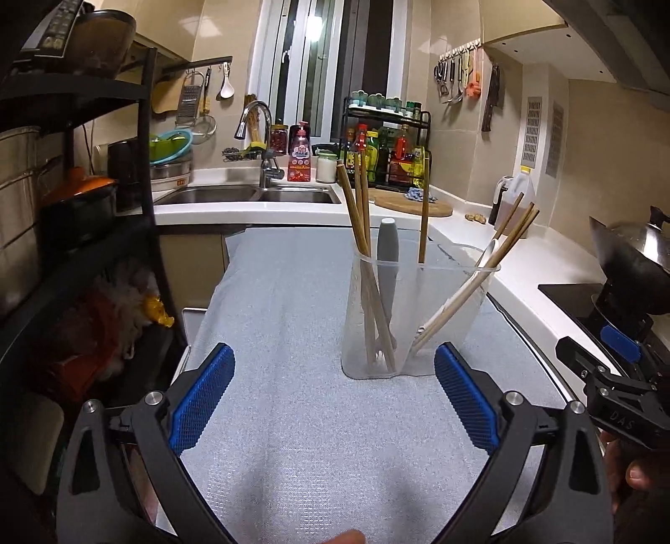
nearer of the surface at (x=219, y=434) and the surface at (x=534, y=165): The surface at (x=219, y=434)
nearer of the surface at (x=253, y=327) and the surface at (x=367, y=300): The surface at (x=367, y=300)
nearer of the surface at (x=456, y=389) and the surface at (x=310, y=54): The surface at (x=456, y=389)
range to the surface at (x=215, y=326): 13.2 inches
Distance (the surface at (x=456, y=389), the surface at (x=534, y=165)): 39.5 inches
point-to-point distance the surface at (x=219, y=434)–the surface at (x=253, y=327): 6.6 inches
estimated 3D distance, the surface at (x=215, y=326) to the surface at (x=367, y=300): 9.1 inches
